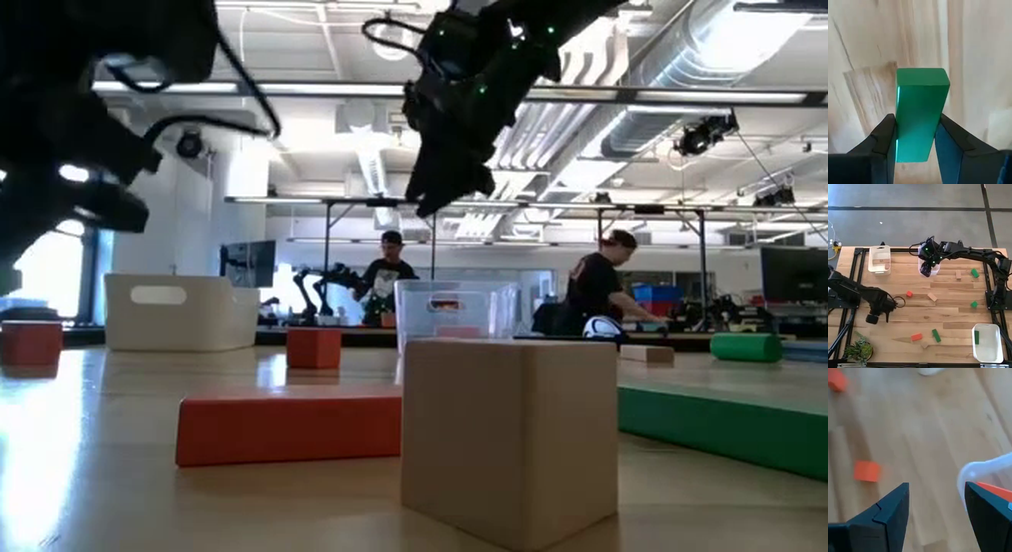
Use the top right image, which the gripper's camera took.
Depth estimate for the green block at x=920, y=110, please. (Unit: inches) Answer in JSON.
Answer: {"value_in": 3.4}
Looking at this photo, what's the depth of the spot at x=890, y=83, in inches? Answer in JSON.
Answer: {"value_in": 5.6}
Identify the one closer to the camera: the spot at x=956, y=155 or the spot at x=983, y=122. Answer in JSON.
Answer: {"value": "spot at x=956, y=155"}
Distance of the spot at x=908, y=55 relative to the green block at x=920, y=110, in inches? Answer in JSON.
Answer: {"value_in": 2.5}
Depth reading at the spot at x=969, y=36, in inches? Answer in JSON.
Answer: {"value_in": 5.6}
What distance separates the spot at x=908, y=55 from the camera, in inches? Answer in JSON.
Answer: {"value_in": 5.3}
Is the gap between the camera and the spot at x=830, y=16 smaller than 10 in? Answer in JSON.
Answer: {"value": true}
Depth of the spot at x=908, y=134 from the viewer, in inches? Answer in JSON.
Answer: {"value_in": 3.8}
